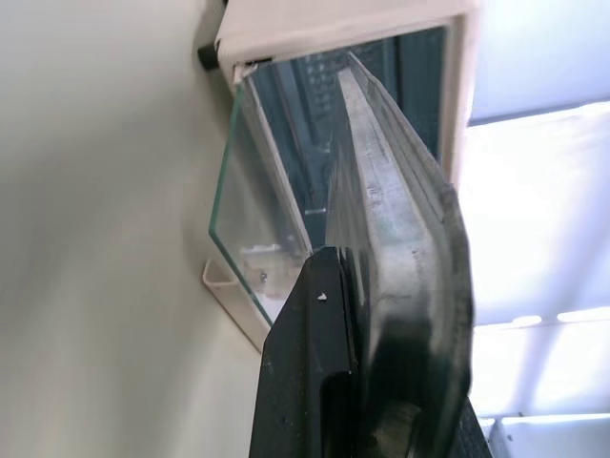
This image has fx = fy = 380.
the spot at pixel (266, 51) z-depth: 0.251 metres
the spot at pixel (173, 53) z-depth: 0.232 metres
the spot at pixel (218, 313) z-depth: 0.234 metres
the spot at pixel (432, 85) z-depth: 0.287 metres
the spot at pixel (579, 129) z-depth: 1.047 metres
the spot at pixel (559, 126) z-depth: 1.044 metres
